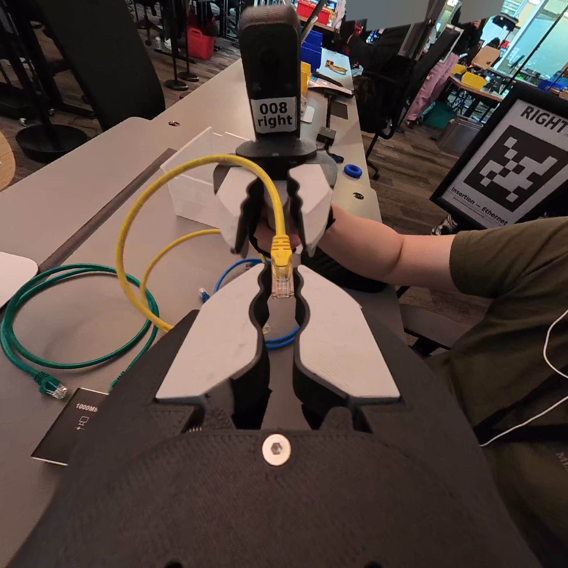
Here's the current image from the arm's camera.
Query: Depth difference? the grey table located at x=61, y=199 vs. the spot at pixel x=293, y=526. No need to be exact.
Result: 40 centimeters
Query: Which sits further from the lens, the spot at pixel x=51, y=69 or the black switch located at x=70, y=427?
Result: the spot at pixel x=51, y=69
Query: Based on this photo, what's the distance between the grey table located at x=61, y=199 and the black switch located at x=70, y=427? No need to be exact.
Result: 41 centimeters
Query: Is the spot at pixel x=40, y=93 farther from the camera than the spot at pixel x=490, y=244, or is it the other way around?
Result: the spot at pixel x=40, y=93
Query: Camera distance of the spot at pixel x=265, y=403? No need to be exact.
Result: 31 centimeters
